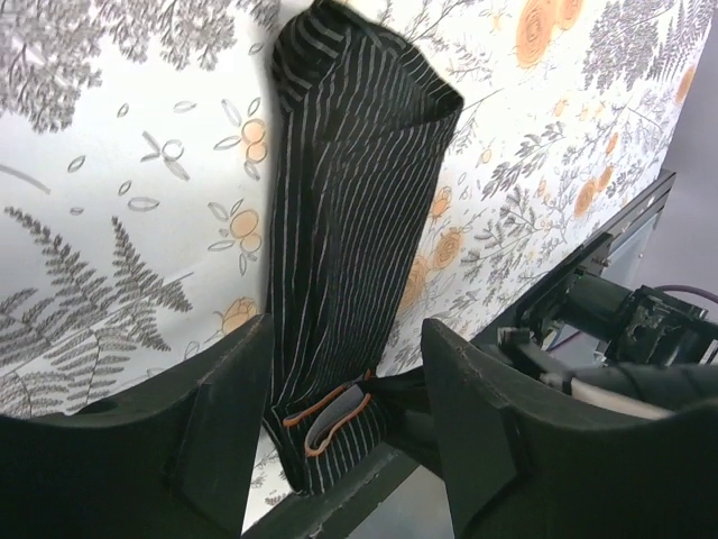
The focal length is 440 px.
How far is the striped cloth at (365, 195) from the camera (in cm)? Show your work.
Actual size ≈ 20.3 cm
Edges: (359, 459), (369, 23)
Size in the image = √((369 - 359)² + (459 - 23)²) = 436 px
Distance = focal length · actual size / size in the image = 440 · 20.3 / 436 = 20.5 cm
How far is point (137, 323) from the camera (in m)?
0.166
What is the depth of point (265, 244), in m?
0.191
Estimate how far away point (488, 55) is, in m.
0.240
